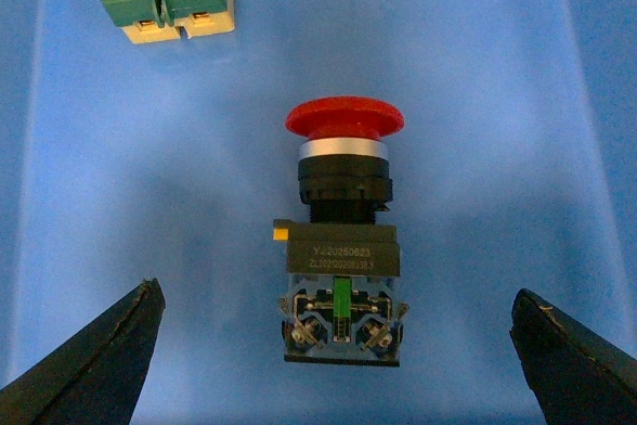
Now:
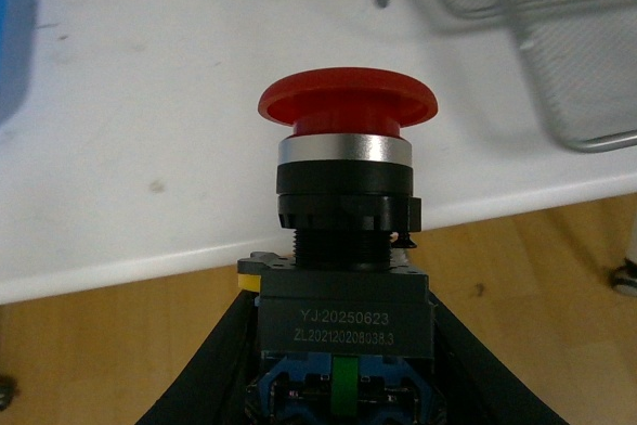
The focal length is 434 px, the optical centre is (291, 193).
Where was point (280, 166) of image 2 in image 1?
moved
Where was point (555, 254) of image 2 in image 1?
out of view
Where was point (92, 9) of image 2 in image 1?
[197, 46]
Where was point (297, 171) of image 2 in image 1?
moved
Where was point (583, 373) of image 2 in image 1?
out of view
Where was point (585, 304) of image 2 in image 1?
out of view
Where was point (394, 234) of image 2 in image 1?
on the gripper
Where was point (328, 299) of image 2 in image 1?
moved
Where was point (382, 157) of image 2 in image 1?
moved
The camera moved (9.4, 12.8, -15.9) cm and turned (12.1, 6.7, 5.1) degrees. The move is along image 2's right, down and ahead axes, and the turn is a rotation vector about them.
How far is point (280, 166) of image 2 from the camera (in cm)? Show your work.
In image 1: it moved, so can't triangulate
Depth by eye ~ 8.6 cm
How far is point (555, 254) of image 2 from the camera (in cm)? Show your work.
In image 1: out of view, so can't triangulate
Depth by eye ~ 93.4 cm
